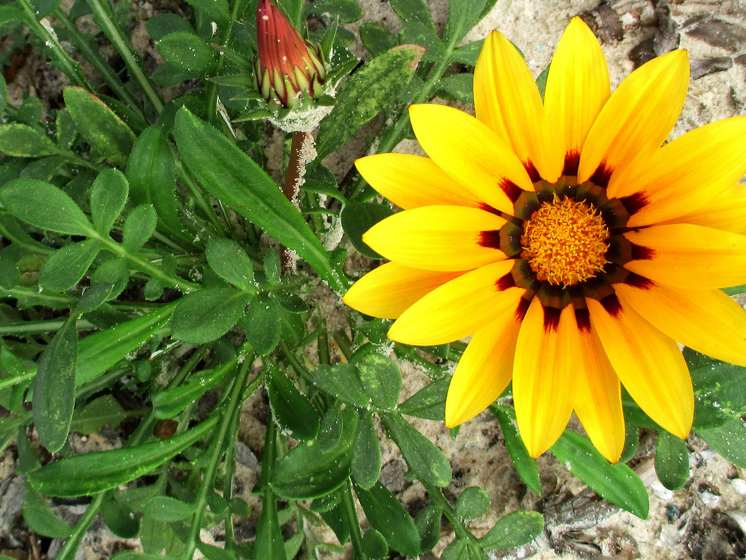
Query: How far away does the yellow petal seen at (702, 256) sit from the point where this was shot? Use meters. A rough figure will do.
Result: Maybe 0.16 meters.
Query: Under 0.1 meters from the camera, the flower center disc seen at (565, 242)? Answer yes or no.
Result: no
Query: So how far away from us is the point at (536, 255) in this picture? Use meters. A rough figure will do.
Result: 0.18 meters.
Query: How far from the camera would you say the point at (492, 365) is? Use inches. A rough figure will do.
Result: Roughly 6 inches from the viewpoint.
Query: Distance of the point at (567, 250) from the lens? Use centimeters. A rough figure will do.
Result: It's about 18 centimeters away.
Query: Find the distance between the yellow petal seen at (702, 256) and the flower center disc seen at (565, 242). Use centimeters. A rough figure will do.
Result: Best guess: 3 centimeters.
